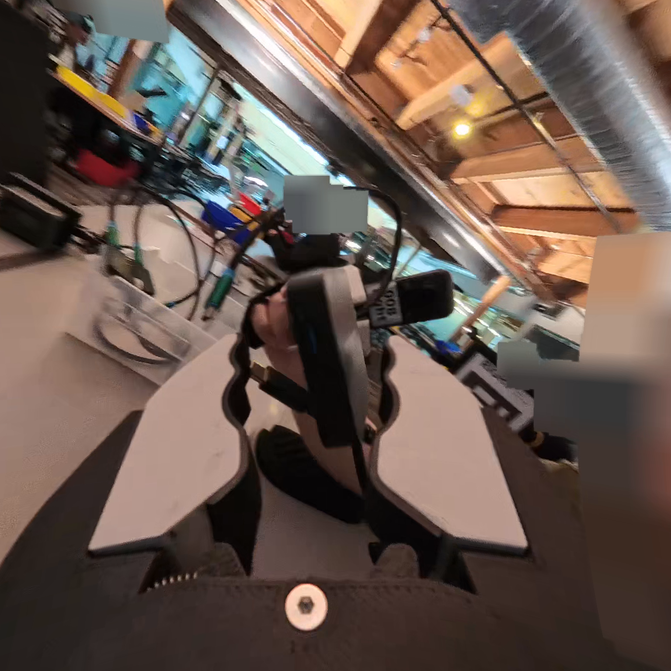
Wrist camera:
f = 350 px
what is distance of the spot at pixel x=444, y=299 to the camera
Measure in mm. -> 329 millimeters
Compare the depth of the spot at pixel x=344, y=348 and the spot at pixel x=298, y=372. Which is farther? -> The spot at pixel x=298, y=372
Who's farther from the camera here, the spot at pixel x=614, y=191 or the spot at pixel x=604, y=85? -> The spot at pixel x=614, y=191
